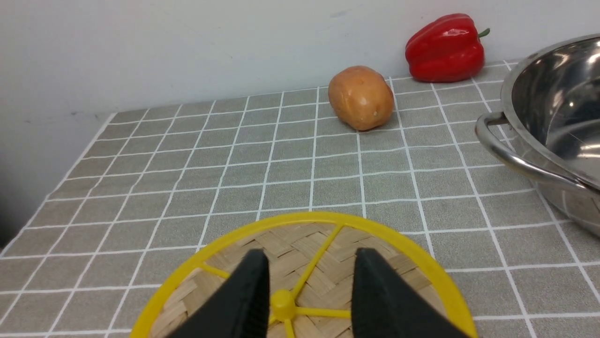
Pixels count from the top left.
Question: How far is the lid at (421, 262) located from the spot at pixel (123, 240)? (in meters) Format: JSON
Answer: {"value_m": 0.254}

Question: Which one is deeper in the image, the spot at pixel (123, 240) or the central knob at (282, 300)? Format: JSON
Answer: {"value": "spot at pixel (123, 240)"}

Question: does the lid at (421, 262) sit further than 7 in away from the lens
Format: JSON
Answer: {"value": true}

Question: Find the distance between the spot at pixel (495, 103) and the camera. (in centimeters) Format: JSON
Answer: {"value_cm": 45.5}

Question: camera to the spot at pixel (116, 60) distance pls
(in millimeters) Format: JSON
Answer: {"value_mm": 539}

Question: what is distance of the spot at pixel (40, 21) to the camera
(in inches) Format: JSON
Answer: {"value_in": 20.0}

